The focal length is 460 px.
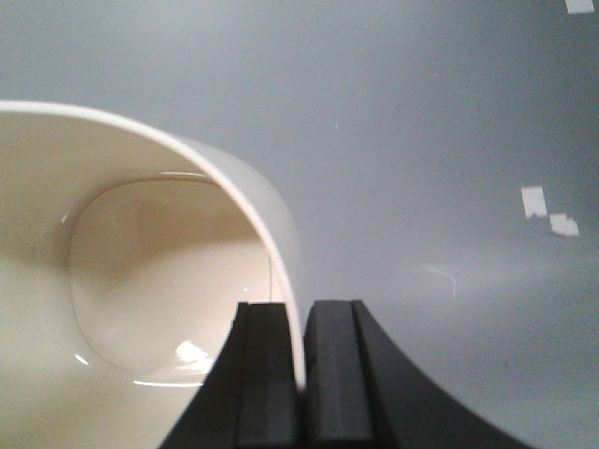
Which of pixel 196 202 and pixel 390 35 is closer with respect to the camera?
pixel 196 202

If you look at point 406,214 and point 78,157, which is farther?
point 406,214

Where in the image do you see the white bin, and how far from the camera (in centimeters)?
[141,253], 18.2 centimeters

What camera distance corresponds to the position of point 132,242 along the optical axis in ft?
0.592

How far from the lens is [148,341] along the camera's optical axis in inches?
7.24

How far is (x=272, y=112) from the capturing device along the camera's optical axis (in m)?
1.189

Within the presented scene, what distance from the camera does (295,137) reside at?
1171 millimetres

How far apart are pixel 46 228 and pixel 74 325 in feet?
0.140

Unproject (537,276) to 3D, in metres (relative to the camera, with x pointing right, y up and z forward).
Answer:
(0.549, -0.155, 1.074)

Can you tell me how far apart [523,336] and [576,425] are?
0.685ft

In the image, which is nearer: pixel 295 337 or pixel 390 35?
pixel 295 337

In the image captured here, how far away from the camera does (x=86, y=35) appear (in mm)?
1283

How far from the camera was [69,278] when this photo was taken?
0.187 m

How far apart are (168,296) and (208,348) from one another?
26 mm

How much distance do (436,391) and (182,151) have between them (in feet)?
0.229

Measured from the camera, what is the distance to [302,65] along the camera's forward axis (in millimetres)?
1215

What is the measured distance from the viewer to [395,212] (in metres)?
1.119

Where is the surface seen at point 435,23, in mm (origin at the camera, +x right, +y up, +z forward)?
(354, 482, 1210)
